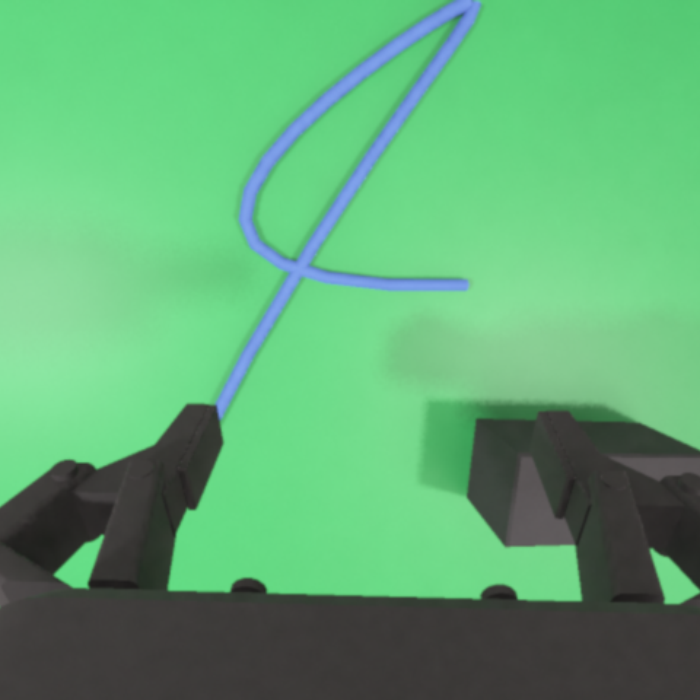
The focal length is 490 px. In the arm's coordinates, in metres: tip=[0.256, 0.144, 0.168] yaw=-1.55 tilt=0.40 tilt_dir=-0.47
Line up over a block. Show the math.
Block: at (521, 492)
Going straight down, the gripper lands at: (329, 345)
Offset right in the image ≈ 0.077 m
Offset up in the image ≈ -0.057 m
Image right, in the arm's axes = (cos(yaw), sin(yaw)) = (cos(-1.55), sin(-1.55)) = (0.021, -1.000)
Image up, in the arm's axes = (-sin(yaw), cos(yaw)) = (1.000, 0.021)
Move = offset right * image right + offset up * image up = 0.077 * (0.021, -1.000) + (-0.057) * (1.000, 0.021) = (-0.055, -0.078) m
New position = tip + move = (0.256, 0.144) + (-0.055, -0.078) = (0.201, 0.066) m
Length of the move = sqrt((-0.055)^2 + (-0.078)^2) = 0.095 m
Lined up before moving (within 0.02 m)? 0.095 >= 0.02, so no
